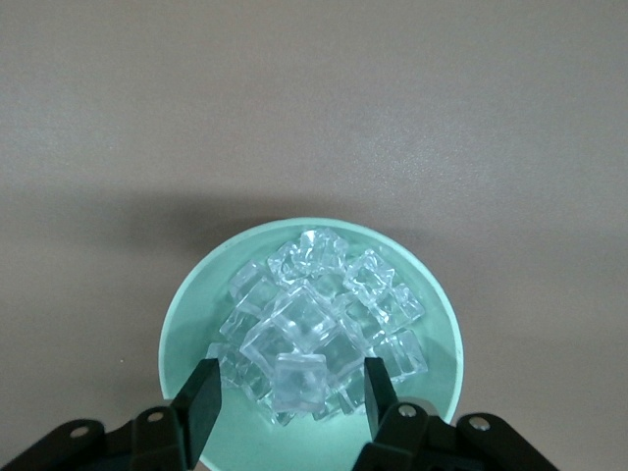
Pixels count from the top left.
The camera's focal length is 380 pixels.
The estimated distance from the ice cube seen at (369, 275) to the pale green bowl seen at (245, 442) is four inches.
